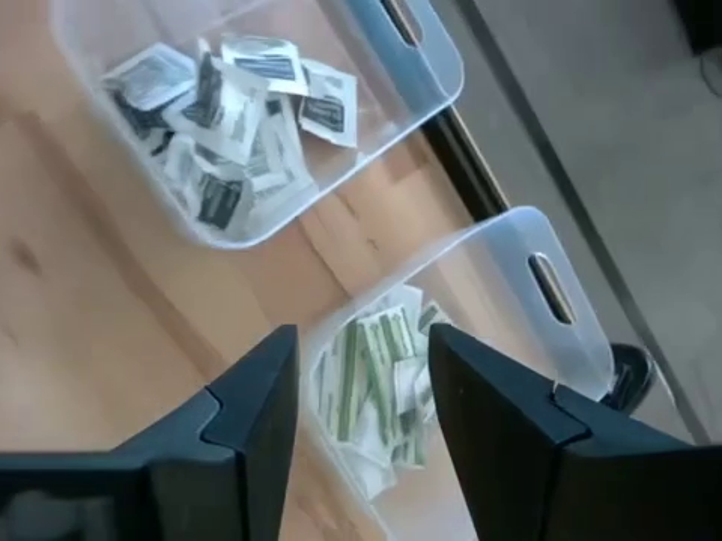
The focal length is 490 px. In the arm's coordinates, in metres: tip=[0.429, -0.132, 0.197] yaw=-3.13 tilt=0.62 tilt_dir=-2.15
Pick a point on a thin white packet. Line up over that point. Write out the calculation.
Thin white packet: pixel (328, 107)
Spot straight below the gripper: (221, 342)
Gap right in the image ~ 0.065 m
Gap up in the image ~ 0.159 m
Image right, in the arm's axes = (cos(yaw), sin(yaw)) = (cos(-3.13), sin(-3.13)) = (-1.000, -0.012)
Image up, in the arm's axes = (-sin(yaw), cos(yaw)) = (0.012, -1.000)
Move = gap right * image right + gap up * image up = 0.065 * (-1.000, -0.012) + 0.159 * (0.012, -1.000) = (-0.063, -0.160) m
Goal = tip + move = (0.429, -0.132) + (-0.063, -0.160) = (0.366, -0.292) m
Length of the move = sqrt((-0.063)**2 + (-0.160)**2) = 0.172 m
Already lined up (within 0.02 m)? 0.172 >= 0.02, so no
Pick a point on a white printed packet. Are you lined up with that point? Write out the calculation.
White printed packet: pixel (155, 75)
Spot straight below the gripper: (221, 342)
Gap right in the image ~ -0.048 m
Gap up in the image ~ 0.151 m
Image right, in the arm's axes = (cos(yaw), sin(yaw)) = (cos(-3.13), sin(-3.13)) = (-1.000, -0.012)
Image up, in the arm's axes = (-sin(yaw), cos(yaw)) = (0.012, -1.000)
Move = gap right * image right + gap up * image up = -0.048 * (-1.000, -0.012) + 0.151 * (0.012, -1.000) = (0.050, -0.150) m
Goal = tip + move = (0.429, -0.132) + (0.050, -0.150) = (0.479, -0.282) m
Length of the move = sqrt(0.050**2 + (-0.150)**2) = 0.158 m
Lined up (within 0.02 m)? 0.158 >= 0.02, so no
